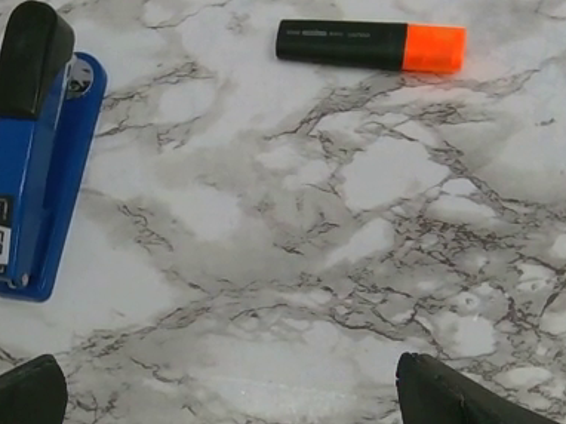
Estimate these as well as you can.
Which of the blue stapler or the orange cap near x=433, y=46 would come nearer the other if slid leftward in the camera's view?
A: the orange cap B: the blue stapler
A
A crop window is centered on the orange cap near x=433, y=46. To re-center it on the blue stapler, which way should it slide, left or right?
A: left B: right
A
